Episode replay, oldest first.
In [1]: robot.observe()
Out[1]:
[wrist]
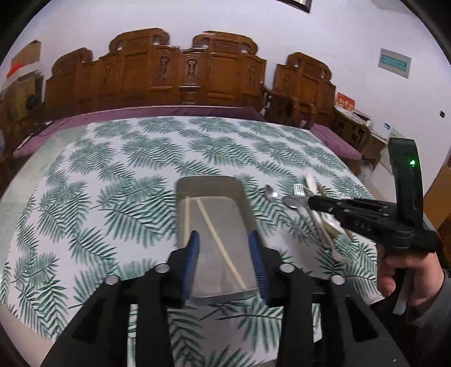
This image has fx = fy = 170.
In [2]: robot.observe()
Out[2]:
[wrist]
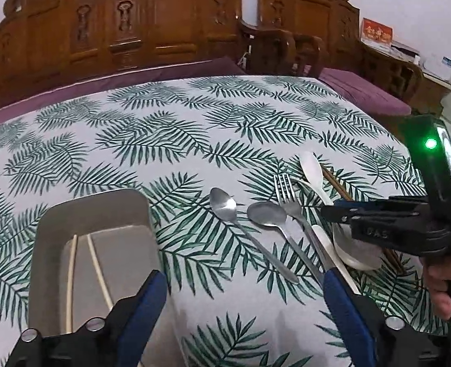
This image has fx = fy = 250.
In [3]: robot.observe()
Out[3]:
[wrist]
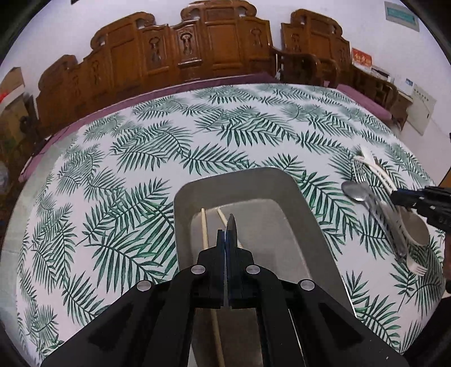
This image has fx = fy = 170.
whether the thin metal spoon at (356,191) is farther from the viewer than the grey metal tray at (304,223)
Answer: yes
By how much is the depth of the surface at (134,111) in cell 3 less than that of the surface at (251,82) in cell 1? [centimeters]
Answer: 73.3
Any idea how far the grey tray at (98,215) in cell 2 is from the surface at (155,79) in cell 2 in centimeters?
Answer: 88.5
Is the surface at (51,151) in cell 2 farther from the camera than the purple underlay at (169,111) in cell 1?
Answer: no
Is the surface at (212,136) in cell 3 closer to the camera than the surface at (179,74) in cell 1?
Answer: yes
